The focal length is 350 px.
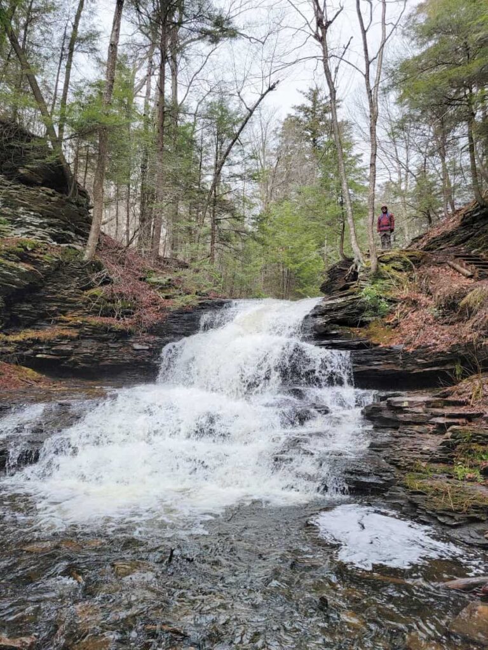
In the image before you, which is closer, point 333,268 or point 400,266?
point 400,266

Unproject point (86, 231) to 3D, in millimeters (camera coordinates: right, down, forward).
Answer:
(-5760, -3433, 12836)

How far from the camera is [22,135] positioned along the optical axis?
39.6 feet

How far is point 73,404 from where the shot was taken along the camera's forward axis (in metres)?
7.47

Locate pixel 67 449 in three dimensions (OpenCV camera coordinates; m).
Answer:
(-3.11, 2.20, 6.17)

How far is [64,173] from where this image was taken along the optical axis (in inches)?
509

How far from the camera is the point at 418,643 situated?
7.82 feet

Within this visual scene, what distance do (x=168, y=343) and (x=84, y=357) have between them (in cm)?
250

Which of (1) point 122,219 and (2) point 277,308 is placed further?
(1) point 122,219

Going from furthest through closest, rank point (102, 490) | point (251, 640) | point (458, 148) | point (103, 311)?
point (458, 148) > point (103, 311) > point (102, 490) > point (251, 640)

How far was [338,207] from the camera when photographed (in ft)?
49.0

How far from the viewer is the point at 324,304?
1060 centimetres

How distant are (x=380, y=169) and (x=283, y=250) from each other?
25.9ft

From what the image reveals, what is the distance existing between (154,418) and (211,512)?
2.93 meters

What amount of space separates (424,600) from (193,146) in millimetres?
17624

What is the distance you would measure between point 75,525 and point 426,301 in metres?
8.55

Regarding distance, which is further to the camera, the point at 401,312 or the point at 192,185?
the point at 192,185

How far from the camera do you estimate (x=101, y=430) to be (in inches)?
261

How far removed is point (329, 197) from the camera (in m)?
15.3

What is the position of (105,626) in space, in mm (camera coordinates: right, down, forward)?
(-980, 2139, 2486)

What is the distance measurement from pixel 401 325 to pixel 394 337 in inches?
17.3

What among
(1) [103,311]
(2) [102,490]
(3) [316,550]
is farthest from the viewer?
(1) [103,311]

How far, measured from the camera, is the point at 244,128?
17.2 metres
